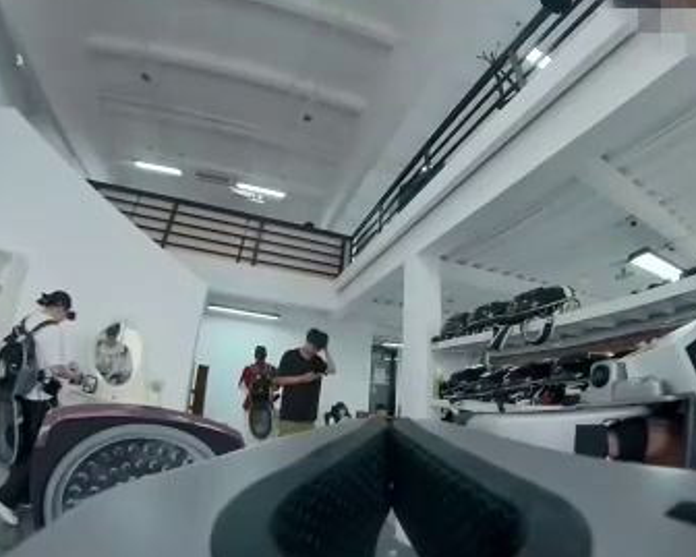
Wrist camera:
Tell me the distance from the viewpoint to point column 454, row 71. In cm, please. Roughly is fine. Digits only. 408
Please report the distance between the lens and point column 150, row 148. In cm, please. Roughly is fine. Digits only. 672
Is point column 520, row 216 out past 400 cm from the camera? No
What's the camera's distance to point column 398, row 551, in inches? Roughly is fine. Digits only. 77
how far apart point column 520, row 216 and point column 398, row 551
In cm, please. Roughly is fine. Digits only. 288
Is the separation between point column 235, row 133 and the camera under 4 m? No
